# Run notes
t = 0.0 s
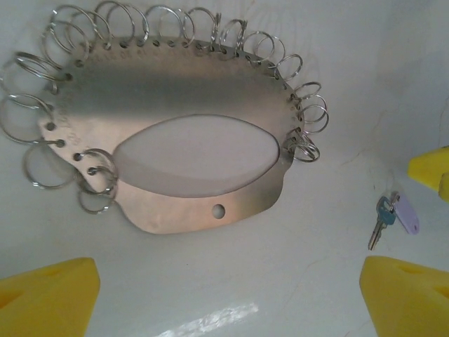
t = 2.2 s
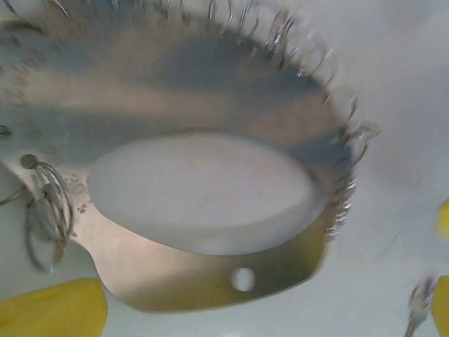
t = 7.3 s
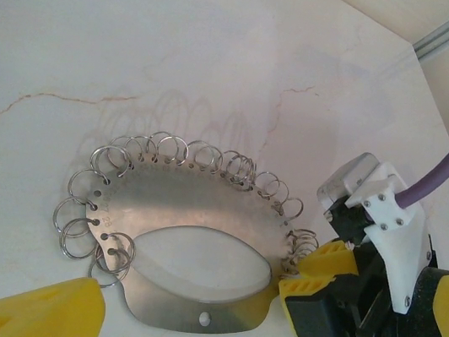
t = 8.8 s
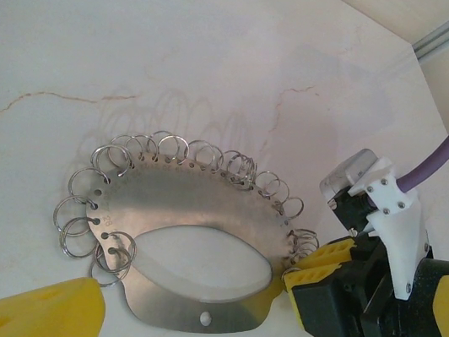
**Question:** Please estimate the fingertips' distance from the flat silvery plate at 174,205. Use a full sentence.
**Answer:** The gap from the gripper tips to the flat silvery plate at 174,205 is around 15.5 cm.

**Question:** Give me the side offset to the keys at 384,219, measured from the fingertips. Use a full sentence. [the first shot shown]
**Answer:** The arm's lateral step to align the jaws with the keys at 384,219 is 14.3 cm to the right.

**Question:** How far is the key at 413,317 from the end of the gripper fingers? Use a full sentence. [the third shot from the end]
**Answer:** The key at 413,317 is located 20.1 cm from the end effector's fingertips.

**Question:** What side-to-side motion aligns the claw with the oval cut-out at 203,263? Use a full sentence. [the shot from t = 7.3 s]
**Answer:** The left/right gap between the gripper fingers and the oval cut-out at 203,263 measures 4.4 cm to the left.

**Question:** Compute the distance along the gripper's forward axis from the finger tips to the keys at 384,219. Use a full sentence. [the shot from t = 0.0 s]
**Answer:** Counting only the direction the gripper points, the keys at 384,219 is ahead of the jaw tips by 13.6 cm.

